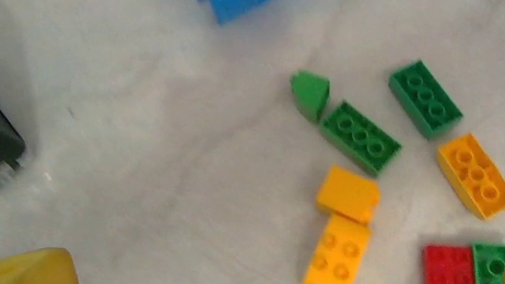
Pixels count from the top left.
Comparing the green brick @ (434,113) and the square yellow brick @ (351,194), the object at the greater distance from the gripper's fingertips is the green brick.
As viewed by the camera, the oblong green lego @ (492,257) sits, relative to the gripper fingers, on the right.
the on-screen vertical direction for getting the oblong green lego @ (492,257) to the green brick @ (434,113) is up
